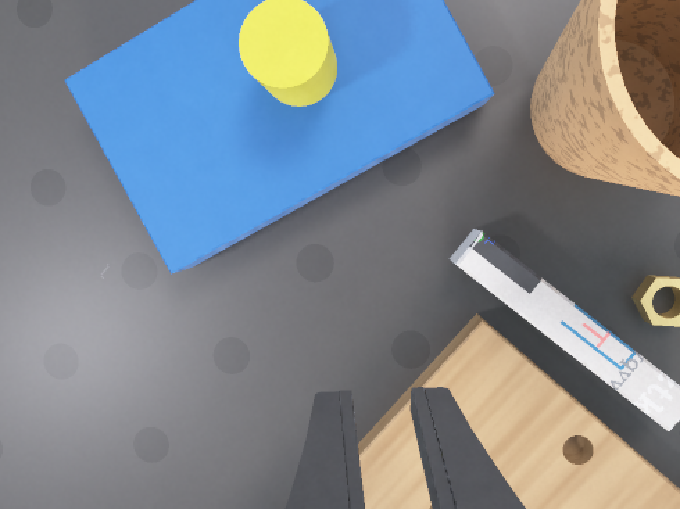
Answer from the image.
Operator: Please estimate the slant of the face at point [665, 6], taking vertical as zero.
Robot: 6°
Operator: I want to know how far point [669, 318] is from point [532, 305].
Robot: 4.0 centimetres
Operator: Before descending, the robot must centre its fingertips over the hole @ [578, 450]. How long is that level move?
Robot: 6.0 centimetres
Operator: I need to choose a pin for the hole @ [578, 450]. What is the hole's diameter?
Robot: 0.8 centimetres
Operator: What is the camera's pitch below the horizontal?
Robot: 84°
